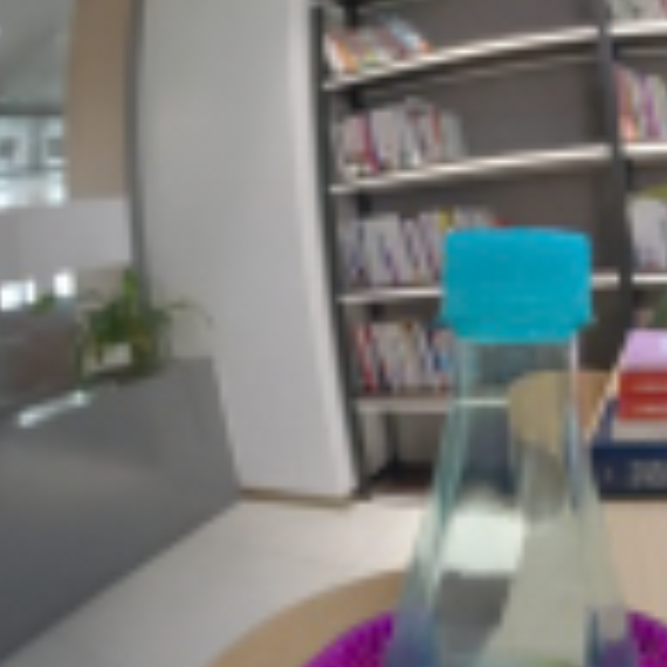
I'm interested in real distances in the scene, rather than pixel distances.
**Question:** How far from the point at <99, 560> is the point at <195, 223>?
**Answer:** 1.39m

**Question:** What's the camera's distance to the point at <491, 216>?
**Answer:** 2.08m

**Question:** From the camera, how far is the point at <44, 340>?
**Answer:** 2.20m

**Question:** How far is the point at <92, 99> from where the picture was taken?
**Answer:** 2.44m

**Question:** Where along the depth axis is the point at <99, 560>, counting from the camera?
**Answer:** 1.96m

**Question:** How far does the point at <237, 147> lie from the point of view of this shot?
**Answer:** 2.32m

